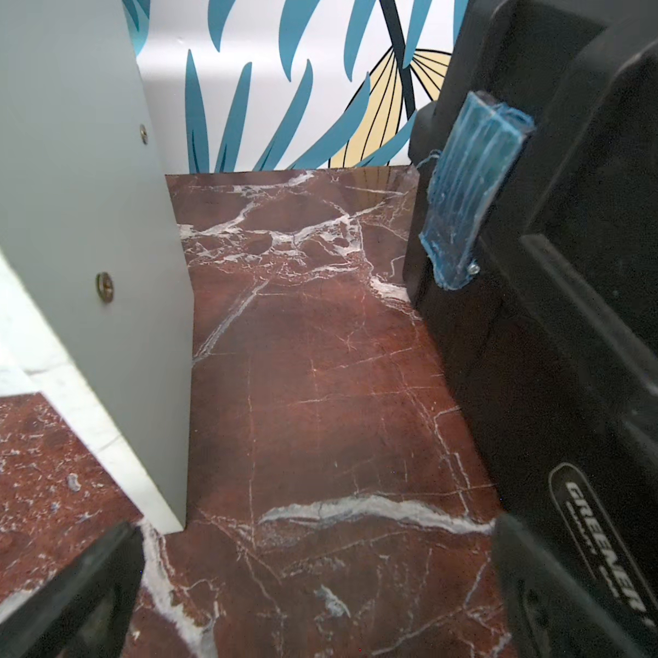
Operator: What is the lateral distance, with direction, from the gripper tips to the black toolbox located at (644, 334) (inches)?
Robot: Right 3 in.
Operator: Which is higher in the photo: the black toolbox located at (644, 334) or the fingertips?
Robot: The black toolbox located at (644, 334).
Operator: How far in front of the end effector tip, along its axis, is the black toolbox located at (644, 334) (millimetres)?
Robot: 27 mm.
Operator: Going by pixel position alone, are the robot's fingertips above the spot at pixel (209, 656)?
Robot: Yes.
